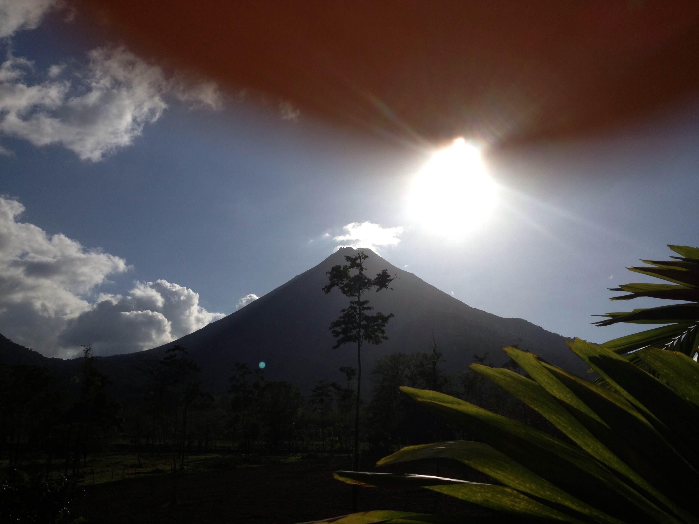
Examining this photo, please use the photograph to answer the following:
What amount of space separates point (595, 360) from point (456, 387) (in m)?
78.8

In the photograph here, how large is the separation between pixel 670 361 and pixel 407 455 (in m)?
0.67

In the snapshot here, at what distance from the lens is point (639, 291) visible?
2.13 m

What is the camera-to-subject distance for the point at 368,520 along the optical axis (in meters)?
0.59

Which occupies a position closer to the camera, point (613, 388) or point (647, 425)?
point (647, 425)

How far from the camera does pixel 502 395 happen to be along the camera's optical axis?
41.1 m

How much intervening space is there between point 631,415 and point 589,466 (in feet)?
0.47

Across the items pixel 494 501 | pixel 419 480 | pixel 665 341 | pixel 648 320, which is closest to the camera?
pixel 494 501

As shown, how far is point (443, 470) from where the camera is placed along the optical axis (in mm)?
31000

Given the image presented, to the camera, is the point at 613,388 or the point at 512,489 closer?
the point at 512,489

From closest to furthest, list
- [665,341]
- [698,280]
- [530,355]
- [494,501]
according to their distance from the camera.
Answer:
[494,501] < [530,355] < [698,280] < [665,341]

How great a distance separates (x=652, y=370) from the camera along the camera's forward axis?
2.70 metres

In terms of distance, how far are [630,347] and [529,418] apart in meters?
39.7

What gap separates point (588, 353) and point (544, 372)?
167 millimetres

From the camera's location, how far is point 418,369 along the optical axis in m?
32.9

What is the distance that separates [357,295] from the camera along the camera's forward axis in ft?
68.0

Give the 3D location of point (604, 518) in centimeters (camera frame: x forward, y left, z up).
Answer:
(68, -45, -45)

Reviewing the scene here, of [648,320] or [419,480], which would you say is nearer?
[419,480]

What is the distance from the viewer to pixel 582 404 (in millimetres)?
828

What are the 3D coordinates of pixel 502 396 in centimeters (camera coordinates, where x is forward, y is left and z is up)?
(4075, -1605, -1410)

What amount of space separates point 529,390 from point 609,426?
156 mm

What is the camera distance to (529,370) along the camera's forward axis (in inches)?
35.0

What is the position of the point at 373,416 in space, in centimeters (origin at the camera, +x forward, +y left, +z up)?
(4500, -274, -1792)
